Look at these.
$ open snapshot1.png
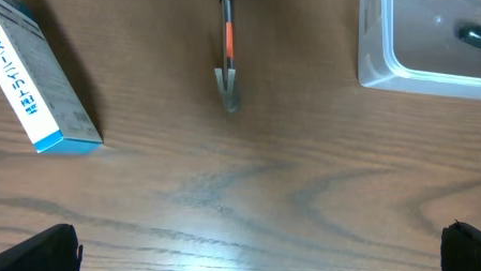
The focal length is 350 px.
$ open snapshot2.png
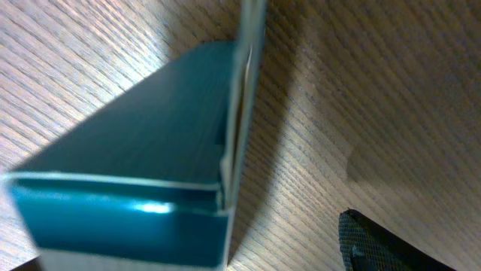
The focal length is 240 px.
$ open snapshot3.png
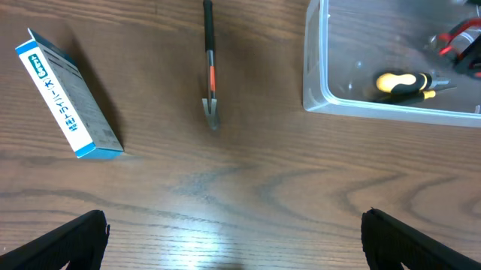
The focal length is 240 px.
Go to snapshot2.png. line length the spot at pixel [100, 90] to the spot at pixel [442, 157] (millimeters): 149
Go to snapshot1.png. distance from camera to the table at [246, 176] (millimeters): 332
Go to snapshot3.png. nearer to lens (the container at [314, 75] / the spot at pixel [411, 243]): spot at pixel [411, 243]
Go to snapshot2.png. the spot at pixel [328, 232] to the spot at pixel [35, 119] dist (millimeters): 154
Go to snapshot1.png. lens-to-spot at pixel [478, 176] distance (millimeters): 331
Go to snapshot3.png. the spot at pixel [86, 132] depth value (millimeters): 245
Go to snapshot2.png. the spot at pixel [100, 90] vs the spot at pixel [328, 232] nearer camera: spot at pixel [100, 90]
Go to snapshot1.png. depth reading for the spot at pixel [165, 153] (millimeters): 333
